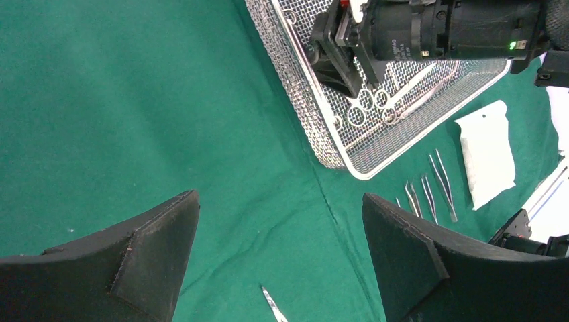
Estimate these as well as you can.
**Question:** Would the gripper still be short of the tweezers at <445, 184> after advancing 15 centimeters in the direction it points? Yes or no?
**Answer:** Yes

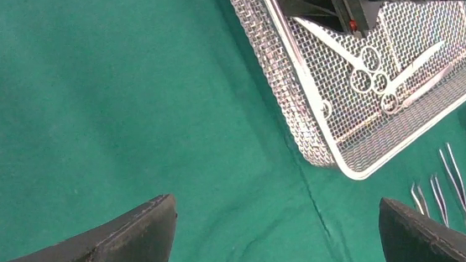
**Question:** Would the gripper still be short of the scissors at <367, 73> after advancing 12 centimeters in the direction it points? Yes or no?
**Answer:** Yes

